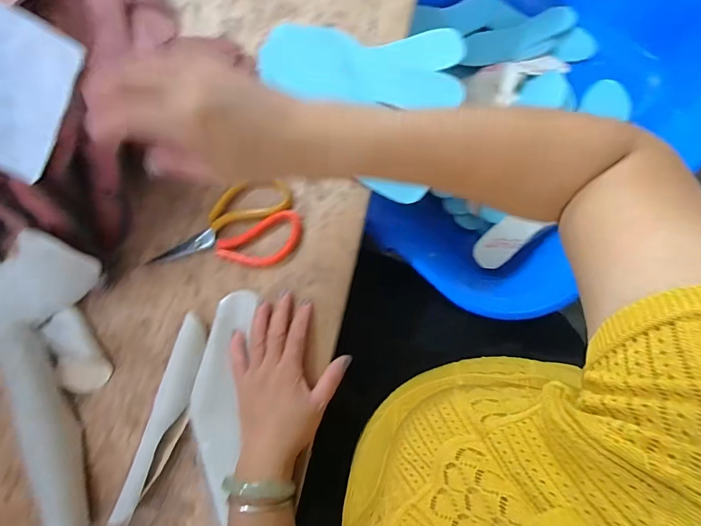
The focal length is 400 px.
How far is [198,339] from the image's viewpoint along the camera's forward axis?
1.509 feet

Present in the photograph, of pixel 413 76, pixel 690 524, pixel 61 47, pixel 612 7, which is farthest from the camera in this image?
pixel 612 7

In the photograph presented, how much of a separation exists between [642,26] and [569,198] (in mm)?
557

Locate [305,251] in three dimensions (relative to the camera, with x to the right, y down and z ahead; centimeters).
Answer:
(-5.1, -1.2, 45.7)

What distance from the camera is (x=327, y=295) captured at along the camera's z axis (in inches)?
17.21

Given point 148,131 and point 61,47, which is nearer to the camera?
point 148,131

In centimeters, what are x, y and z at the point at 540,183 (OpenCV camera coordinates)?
(13.4, -5.6, 27.1)

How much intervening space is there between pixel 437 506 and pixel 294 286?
0.279 m

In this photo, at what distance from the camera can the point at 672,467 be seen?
0.132 metres

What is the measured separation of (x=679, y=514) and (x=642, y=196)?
7.19 inches

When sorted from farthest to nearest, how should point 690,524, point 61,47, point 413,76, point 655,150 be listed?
point 413,76, point 61,47, point 655,150, point 690,524

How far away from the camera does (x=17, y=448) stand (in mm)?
502

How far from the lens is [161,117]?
0.252 metres

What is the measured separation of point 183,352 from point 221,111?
31.0 cm

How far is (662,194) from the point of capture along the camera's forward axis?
0.237 meters

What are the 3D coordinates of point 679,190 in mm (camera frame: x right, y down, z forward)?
(207, -45, 237)

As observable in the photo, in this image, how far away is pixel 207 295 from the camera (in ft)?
1.575

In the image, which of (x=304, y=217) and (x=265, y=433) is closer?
(x=265, y=433)

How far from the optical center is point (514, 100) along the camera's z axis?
2.054 ft

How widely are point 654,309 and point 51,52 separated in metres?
0.469

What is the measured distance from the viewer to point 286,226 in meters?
0.461

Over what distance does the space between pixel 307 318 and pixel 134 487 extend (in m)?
0.264

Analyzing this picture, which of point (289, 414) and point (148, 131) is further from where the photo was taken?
point (289, 414)
